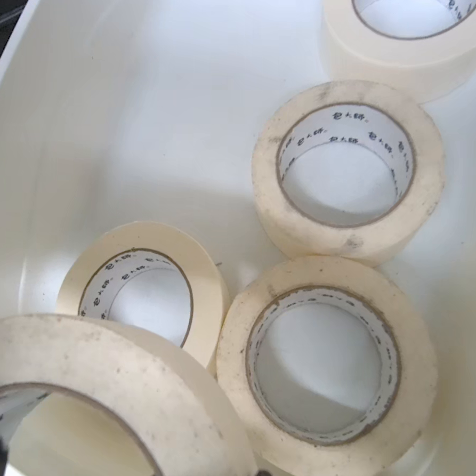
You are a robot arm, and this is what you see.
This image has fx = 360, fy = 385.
the cream art tape roll seen at (361, 113) grasp width - 11.2 cm
